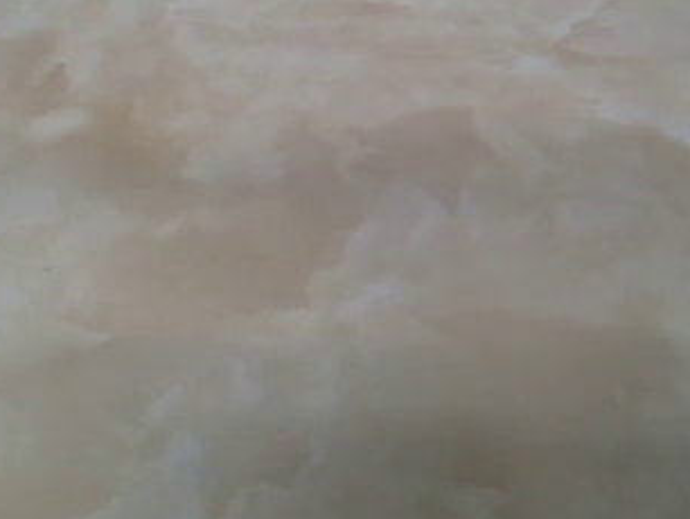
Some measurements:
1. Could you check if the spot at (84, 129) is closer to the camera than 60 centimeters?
Yes.
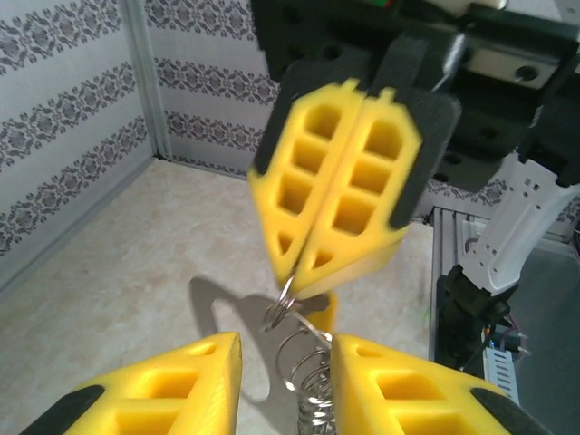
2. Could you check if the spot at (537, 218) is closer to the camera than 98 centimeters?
Yes.
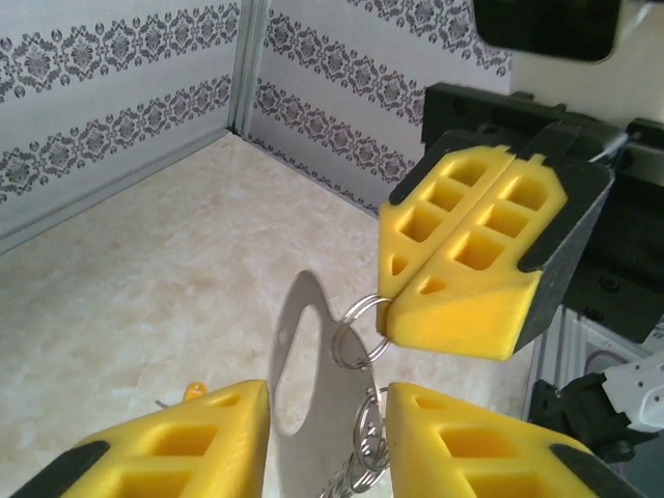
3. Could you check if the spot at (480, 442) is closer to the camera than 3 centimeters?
No.
